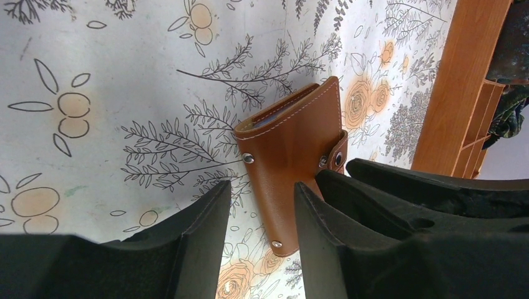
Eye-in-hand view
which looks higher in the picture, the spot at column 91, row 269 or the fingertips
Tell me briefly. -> In the picture, the fingertips appear higher than the spot at column 91, row 269.
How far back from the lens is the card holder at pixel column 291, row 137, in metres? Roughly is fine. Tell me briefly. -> Looks like 0.15 m.
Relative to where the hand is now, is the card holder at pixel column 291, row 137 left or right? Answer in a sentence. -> I'd say right.
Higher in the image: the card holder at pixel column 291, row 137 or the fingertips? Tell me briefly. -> In the image, the card holder at pixel column 291, row 137 appears higher than the fingertips.
